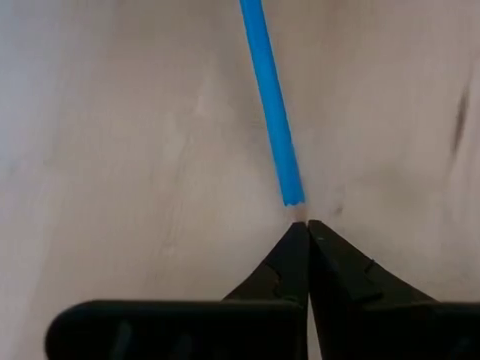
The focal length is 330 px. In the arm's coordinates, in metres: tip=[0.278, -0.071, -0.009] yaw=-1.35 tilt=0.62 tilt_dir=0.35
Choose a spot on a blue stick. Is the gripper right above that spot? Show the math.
Blue stick: pixel (283, 153)
Where the gripper would land: (299, 239)
Offset right in the picture ≈ -0.004 m
Offset up in the picture ≈ 0.028 m
Picture right, in the arm's axes = (cos(yaw), sin(yaw)) = (cos(-1.35), sin(-1.35)) = (0.219, -0.976)
Picture up, in the arm's axes = (-sin(yaw), cos(yaw)) = (0.976, 0.219)
Move = offset right × picture right + offset up × picture up = -0.004 × (0.219, -0.976) + 0.028 × (0.976, 0.219) = (0.026, 0.010) m
Target = tip + move = (0.278, -0.071) + (0.026, 0.010) = (0.304, -0.061) m
Distance to move = √(0.026² + 0.010²) = 0.028 m
Lined up (within 0.02 m)? 0.028 ≥ 0.02, so no
